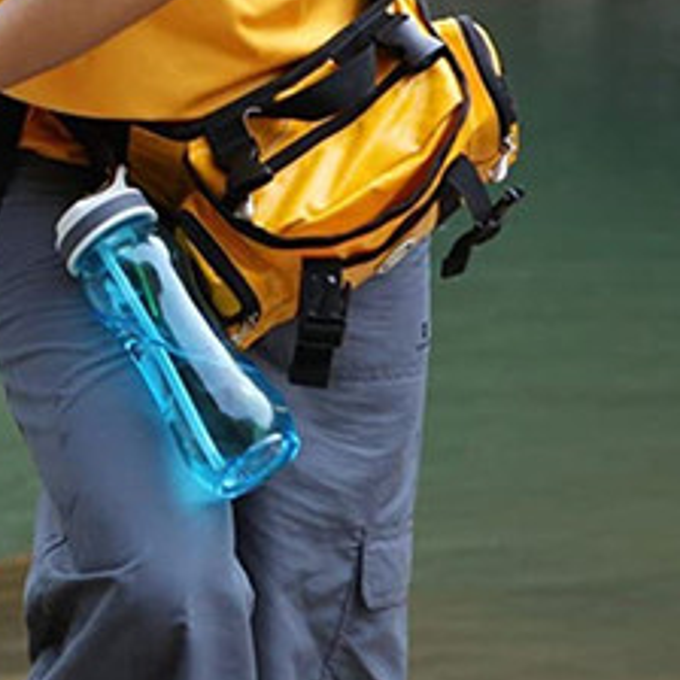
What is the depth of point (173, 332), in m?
2.512
